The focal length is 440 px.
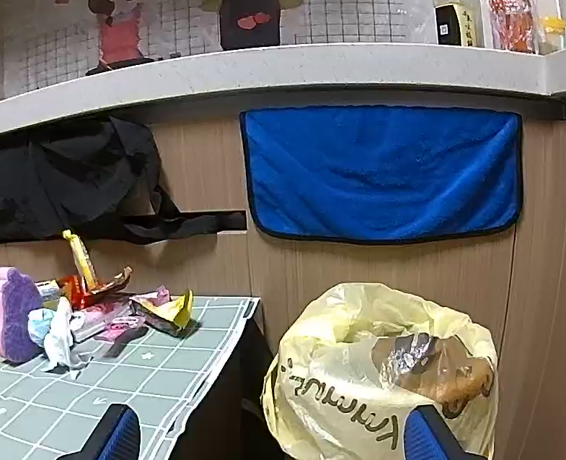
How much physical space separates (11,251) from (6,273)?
28.9cm

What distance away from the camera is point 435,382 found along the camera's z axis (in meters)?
0.351

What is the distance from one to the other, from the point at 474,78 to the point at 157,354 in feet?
1.619

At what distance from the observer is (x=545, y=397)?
492mm

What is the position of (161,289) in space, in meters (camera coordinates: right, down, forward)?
(-0.160, 0.077, 0.565)

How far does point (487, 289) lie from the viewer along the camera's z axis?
556 mm

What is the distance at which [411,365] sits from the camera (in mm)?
357

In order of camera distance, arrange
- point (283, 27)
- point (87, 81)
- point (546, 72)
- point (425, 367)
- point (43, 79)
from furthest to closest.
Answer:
point (43, 79) > point (283, 27) > point (87, 81) > point (546, 72) > point (425, 367)

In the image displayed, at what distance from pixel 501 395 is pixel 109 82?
0.722 metres

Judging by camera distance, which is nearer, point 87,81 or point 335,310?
point 335,310

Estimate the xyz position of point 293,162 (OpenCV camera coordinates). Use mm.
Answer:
(13, -85, 552)

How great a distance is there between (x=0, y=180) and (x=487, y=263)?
75.0 centimetres

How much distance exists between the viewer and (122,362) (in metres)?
0.435

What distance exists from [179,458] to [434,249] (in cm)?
40.6

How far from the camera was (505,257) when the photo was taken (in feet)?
1.788

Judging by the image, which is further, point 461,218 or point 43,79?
point 43,79

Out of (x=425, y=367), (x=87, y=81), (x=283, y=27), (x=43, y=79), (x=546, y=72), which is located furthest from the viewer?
(x=43, y=79)

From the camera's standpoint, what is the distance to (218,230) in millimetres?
603

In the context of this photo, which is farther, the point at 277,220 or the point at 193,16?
the point at 193,16

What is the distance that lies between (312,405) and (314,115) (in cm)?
34.4

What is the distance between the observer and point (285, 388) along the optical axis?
39.8cm

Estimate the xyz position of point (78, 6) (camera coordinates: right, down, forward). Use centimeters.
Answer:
(-60.2, -70.0, 112.4)

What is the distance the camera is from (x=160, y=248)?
61.7 cm
